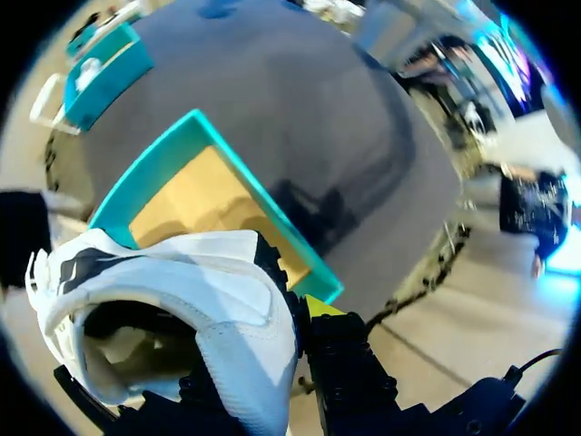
Q: The surface at (427, 218) — depth? Roughly is fine.
A: The camera is separated from the surface at (427, 218) by 19 inches.
Q: So how far is the surface at (427, 218) from the surface at (344, 202)? Roughly is fine.
A: The distance of the surface at (427, 218) from the surface at (344, 202) is about 12 inches.
Q: depth from camera for the surface at (206, 199)
Roughly is fine.
A: From the lens, the surface at (206, 199) is about 15 inches away.
Q: For the log: distance between the surface at (314, 228) and the surface at (317, 202)? Roughly is fine.
A: The vector from the surface at (314, 228) to the surface at (317, 202) has a length of 2 inches.
Q: Please report the distance between the lens and the surface at (317, 202). Roughly is fine.
A: Measured from the camera, the surface at (317, 202) is 16 inches away.
Q: distance from camera to the surface at (344, 202)? Roughly is fine.
A: Measured from the camera, the surface at (344, 202) is 17 inches away.
Q: Could you estimate how far the surface at (366, 143) is from the camera? Roughly is fine.
A: The camera sees the surface at (366, 143) at a depth of 17 inches.
